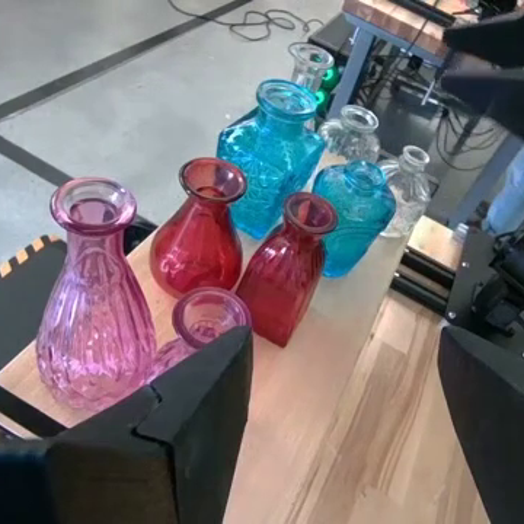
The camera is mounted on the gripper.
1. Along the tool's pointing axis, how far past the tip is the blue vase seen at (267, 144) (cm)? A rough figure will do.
Still 27 cm.
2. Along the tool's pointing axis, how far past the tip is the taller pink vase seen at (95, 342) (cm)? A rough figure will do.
Still 12 cm.
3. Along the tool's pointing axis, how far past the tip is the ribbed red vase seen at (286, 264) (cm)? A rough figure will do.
Still 20 cm.
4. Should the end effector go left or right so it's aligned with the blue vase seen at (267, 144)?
The blue vase seen at (267, 144)? left.
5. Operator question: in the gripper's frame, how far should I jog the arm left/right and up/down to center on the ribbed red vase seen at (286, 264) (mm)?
You'd move 27 mm left and 50 mm down.
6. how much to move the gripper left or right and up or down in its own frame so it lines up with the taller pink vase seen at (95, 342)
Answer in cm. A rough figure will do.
It's 13 cm left and 7 cm down.
